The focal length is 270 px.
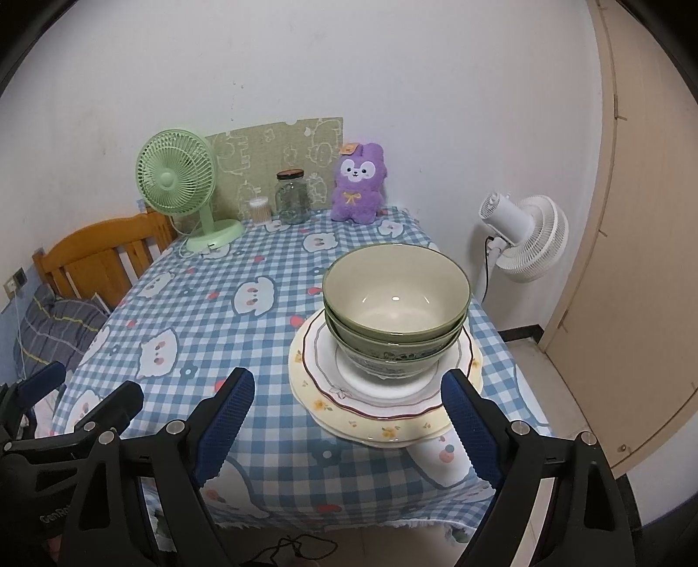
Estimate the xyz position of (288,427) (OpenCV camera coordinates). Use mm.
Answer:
(-61, 132, 251)

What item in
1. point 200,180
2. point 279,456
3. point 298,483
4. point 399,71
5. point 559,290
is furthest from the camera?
point 559,290

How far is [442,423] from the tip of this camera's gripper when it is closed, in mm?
131

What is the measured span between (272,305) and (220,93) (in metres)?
0.62

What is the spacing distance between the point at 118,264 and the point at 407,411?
1.09 m

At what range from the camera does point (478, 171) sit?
71.6 cm

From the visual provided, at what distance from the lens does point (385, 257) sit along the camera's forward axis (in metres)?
0.27

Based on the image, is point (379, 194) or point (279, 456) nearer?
point (279, 456)

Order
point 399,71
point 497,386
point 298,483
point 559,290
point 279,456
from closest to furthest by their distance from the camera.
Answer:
1. point 298,483
2. point 279,456
3. point 497,386
4. point 399,71
5. point 559,290

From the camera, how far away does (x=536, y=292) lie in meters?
1.05

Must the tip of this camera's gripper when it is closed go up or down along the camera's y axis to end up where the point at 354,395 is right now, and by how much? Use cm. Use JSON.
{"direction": "down", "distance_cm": 5.2}

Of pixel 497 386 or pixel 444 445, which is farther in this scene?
pixel 497 386

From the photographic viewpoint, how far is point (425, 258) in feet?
0.85

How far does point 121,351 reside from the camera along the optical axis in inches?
12.91

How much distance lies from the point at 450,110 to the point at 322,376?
2.574ft

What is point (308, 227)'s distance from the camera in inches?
26.09

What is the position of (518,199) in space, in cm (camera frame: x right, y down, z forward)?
(61.8, -36.0, 77.7)

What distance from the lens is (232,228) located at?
2.136 ft

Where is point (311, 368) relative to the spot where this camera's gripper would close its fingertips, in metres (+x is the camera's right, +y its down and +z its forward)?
(-0.035, 0.030, 0.123)

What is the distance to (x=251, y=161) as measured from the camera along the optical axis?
650 millimetres

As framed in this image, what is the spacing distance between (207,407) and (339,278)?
178 millimetres

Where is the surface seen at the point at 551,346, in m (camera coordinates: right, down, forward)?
(1.067, 0.248, 1.089)

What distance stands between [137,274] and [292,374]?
904 millimetres

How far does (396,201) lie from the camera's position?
2.518 feet

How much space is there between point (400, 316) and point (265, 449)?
0.19 meters

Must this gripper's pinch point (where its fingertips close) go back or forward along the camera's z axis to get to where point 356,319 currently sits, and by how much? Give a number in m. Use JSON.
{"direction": "forward", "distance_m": 0.124}

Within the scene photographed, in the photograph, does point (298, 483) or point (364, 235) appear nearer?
point (298, 483)
